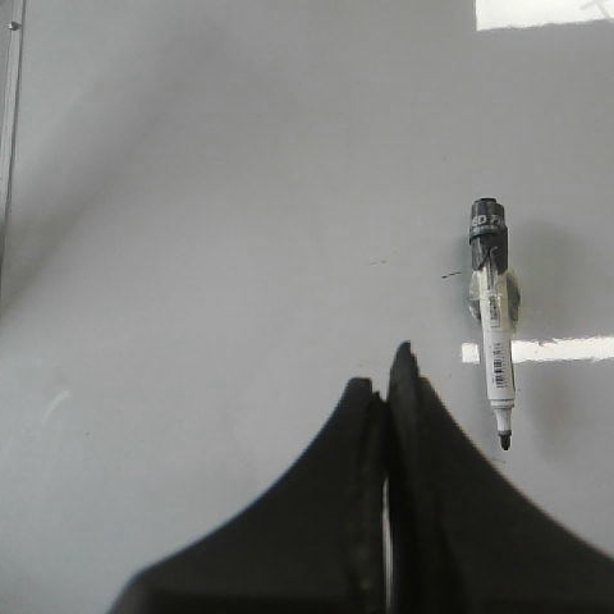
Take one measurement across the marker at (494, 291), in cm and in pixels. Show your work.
Physical span ≈ 11.8 cm
Edges: (494, 198), (494, 413)
Span in the image = 413 - 198 = 215 px
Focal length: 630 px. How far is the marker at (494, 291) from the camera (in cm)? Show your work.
Depth = focal length · physical span / span in the image = 630 · 11.8 / 215 = 34.6 cm
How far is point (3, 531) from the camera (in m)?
0.360
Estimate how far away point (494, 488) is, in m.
0.079
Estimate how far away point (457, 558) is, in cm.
6.1
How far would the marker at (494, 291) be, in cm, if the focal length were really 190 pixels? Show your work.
Depth = focal length · physical span / span in the image = 190 · 11.8 / 215 = 10.4 cm
